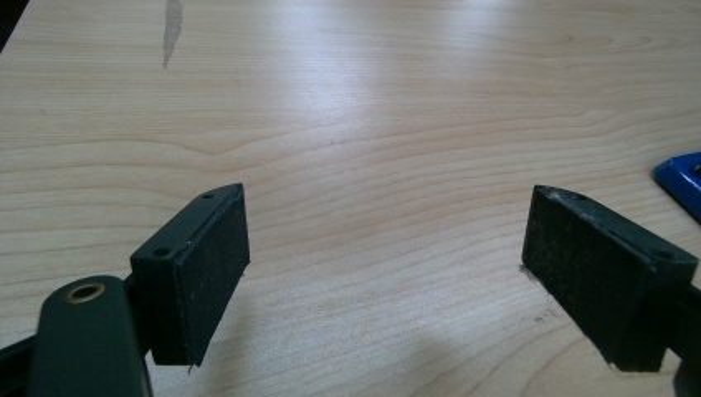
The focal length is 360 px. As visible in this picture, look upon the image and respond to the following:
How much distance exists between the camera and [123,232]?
0.12 meters

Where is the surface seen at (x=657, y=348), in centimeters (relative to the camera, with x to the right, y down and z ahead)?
(5.6, 2.7, 6.6)

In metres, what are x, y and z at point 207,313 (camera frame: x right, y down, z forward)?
(-0.029, 0.023, 0.072)

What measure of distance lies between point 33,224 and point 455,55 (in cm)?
23.8

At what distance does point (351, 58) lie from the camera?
0.707 ft

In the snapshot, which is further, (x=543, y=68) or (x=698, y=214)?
(x=543, y=68)

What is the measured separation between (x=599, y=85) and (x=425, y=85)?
0.447 ft

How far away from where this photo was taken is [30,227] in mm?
117

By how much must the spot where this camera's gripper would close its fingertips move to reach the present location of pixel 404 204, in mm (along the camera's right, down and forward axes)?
(13, 0, 39)

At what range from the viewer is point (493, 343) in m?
0.12

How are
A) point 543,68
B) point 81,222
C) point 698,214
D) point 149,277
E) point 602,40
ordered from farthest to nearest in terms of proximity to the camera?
1. point 602,40
2. point 543,68
3. point 698,214
4. point 81,222
5. point 149,277

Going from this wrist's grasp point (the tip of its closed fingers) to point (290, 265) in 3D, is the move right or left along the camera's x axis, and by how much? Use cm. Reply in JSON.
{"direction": "left", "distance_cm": 3.1}

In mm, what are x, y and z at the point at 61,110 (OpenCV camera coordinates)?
(-123, -38, 151)

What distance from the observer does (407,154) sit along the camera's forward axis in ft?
0.56

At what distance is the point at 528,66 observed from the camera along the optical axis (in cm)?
24.8

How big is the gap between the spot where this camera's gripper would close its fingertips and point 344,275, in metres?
0.03

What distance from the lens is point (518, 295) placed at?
132mm

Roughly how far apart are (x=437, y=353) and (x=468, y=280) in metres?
0.03

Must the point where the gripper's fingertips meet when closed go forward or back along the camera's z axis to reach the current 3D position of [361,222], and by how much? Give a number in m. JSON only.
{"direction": "forward", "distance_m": 0.029}

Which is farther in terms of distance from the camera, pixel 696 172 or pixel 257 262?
pixel 696 172

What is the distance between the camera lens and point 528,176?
175 millimetres

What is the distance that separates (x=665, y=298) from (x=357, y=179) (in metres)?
0.11

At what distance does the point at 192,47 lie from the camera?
7.72 inches

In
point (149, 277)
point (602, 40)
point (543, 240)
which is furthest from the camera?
point (602, 40)

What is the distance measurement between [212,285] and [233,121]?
10.8cm

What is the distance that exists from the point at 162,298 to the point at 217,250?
0.02 meters

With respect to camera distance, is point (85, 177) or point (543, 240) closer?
point (543, 240)
